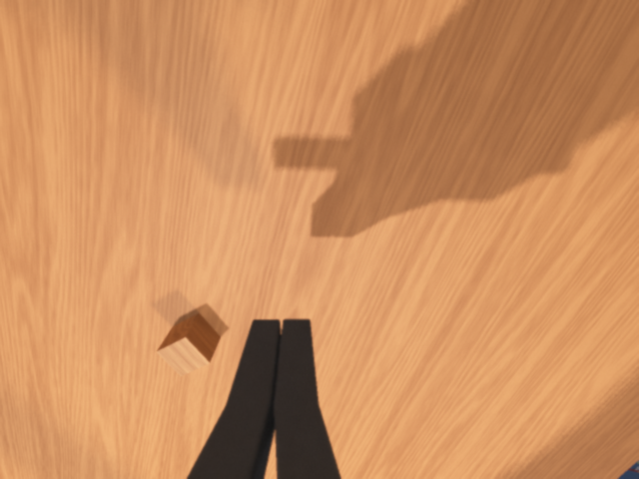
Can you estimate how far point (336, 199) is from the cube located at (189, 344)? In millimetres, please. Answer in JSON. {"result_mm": 91}
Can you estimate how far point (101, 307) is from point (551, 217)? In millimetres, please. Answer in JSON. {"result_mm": 207}
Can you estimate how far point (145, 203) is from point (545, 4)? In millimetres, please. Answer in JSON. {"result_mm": 159}
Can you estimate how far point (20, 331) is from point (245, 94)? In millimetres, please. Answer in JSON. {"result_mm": 167}
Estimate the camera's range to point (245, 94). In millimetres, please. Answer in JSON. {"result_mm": 118}
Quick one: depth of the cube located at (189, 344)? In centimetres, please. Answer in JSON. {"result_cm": 14.5}
